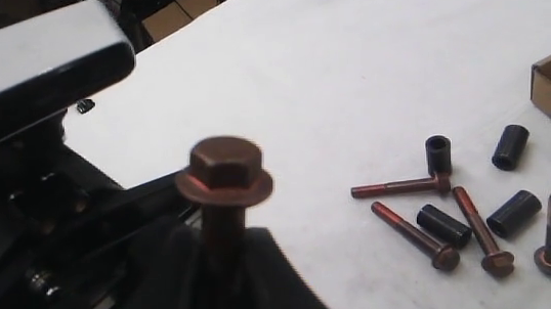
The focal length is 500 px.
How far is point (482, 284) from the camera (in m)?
0.335
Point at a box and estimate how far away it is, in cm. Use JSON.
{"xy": [167, 20], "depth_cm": 189.6}
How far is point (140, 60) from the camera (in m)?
0.681
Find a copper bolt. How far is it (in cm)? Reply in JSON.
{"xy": [444, 256], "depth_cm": 34.2}
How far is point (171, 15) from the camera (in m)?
1.909
